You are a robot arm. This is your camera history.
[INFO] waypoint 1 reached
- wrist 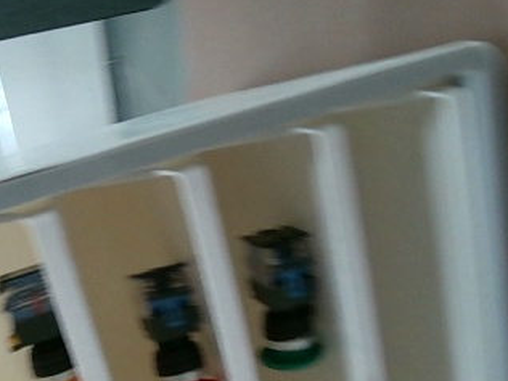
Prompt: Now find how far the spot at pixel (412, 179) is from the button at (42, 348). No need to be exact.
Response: 22 centimeters.

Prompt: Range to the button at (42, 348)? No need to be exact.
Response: 33 centimeters.

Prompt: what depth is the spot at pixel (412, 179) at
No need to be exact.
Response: 35 centimeters.

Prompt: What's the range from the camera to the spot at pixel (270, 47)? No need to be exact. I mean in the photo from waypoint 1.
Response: 54 centimeters.

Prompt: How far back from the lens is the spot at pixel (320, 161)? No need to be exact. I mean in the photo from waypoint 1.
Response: 30 centimeters.

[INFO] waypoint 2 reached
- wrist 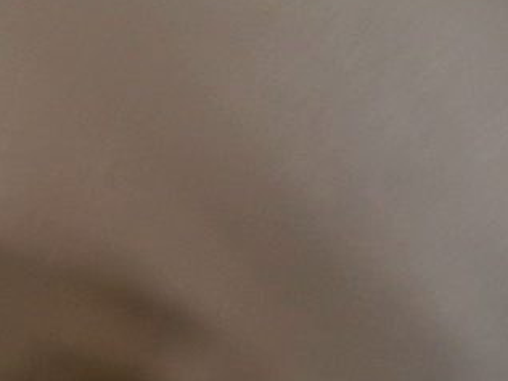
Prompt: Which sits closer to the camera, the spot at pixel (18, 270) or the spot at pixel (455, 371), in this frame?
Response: The spot at pixel (18, 270).

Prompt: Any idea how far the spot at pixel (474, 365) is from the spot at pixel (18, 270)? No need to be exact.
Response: 37 centimeters.

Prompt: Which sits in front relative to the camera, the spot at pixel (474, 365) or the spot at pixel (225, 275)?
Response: The spot at pixel (225, 275).

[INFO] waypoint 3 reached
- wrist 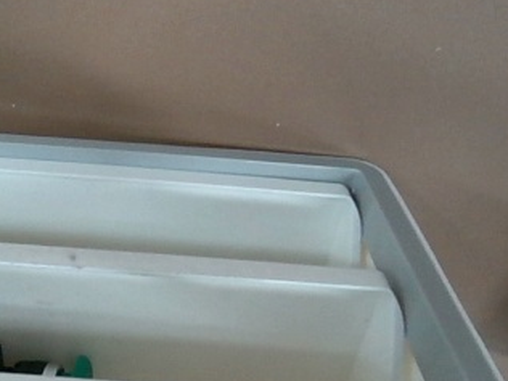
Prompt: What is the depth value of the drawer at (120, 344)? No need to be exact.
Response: 25 centimeters.

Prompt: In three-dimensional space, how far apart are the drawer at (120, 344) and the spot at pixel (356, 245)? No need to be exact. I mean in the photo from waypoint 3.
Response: 11 centimeters.

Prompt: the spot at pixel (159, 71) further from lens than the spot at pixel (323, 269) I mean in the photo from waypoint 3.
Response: Yes.

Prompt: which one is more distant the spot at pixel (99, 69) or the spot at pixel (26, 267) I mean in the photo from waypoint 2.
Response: The spot at pixel (26, 267).

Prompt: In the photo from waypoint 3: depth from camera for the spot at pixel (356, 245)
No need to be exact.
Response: 28 centimeters.

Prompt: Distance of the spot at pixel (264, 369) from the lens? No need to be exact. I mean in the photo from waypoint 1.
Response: 37 centimeters.

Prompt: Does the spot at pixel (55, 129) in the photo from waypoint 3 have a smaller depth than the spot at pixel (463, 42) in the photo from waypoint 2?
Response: Yes.

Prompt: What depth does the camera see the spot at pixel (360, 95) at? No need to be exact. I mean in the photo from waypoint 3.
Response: 30 centimeters.

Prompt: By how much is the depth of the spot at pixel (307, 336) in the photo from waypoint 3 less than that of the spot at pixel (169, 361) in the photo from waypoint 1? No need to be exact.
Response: 9 centimeters.

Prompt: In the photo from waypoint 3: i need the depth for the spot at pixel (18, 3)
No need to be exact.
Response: 27 centimeters.

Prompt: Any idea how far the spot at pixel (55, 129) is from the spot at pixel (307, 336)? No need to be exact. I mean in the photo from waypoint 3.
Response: 15 centimeters.

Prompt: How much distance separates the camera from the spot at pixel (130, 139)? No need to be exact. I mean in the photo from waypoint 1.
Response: 26 centimeters.

